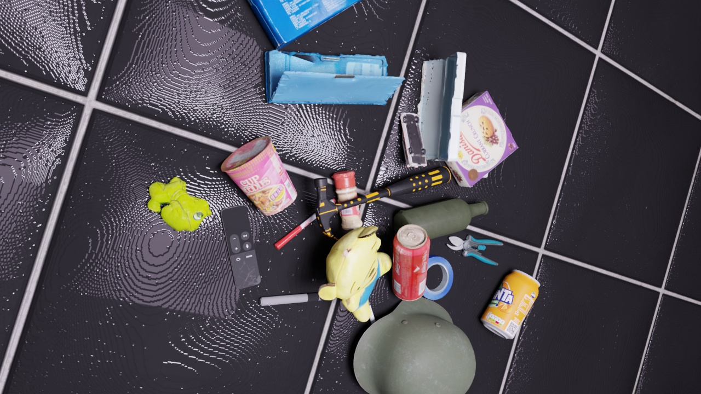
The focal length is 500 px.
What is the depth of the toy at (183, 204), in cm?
81.7
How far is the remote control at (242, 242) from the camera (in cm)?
88.1
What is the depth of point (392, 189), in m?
0.94
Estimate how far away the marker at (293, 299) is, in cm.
93.3
